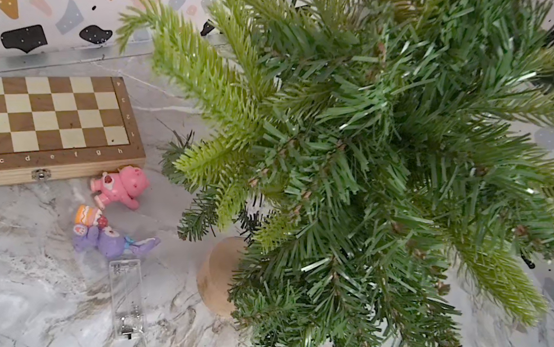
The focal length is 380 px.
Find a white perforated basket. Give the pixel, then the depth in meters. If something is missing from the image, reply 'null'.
null
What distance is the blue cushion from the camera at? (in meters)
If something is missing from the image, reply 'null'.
null
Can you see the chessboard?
Yes.
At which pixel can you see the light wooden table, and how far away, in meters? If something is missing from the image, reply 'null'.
null
